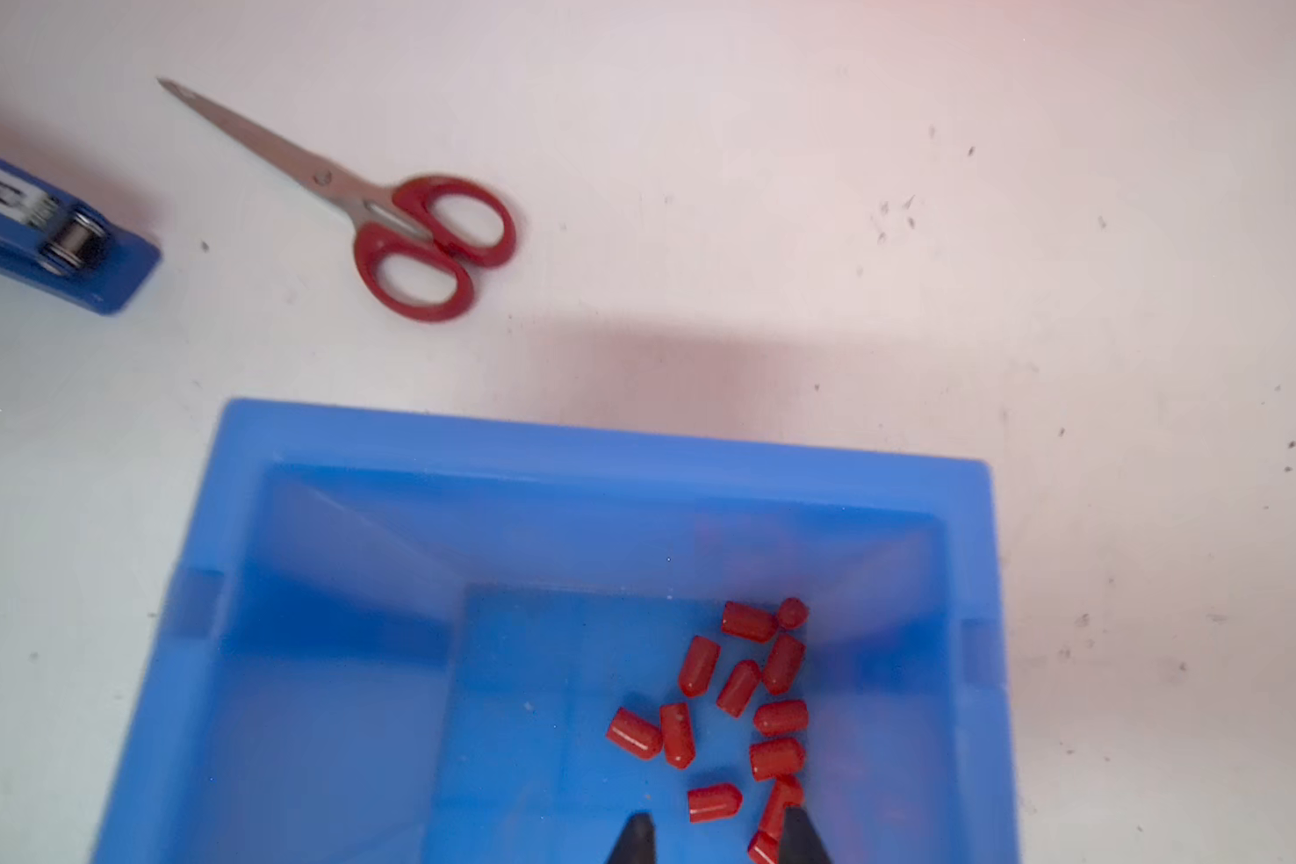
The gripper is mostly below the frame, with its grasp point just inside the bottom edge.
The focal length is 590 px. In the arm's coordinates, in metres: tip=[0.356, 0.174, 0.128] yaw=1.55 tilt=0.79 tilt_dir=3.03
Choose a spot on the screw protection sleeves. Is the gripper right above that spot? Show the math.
Screw protection sleeves: at (779, 759)
Spot straight below the gripper: (695, 774)
Gap right in the picture ~ 0.028 m
Gap up in the picture ~ 0.005 m
Picture right, in the arm's axes = (cos(yaw), sin(yaw)) = (cos(1.55), sin(1.55)) = (0.021, 1.000)
Picture up, in the arm's axes = (-sin(yaw), cos(yaw)) = (-1.000, 0.021)
Move = gap right * picture right + gap up * picture up = 0.028 * (0.021, 1.000) + 0.005 * (-1.000, 0.021) = (-0.004, 0.028) m
Goal = tip + move = (0.356, 0.174) + (-0.004, 0.028) = (0.352, 0.202) m
Length of the move = sqrt((-0.004)**2 + 0.028**2) = 0.028 m
Lined up (within 0.02 m)? 0.028 >= 0.02, so no
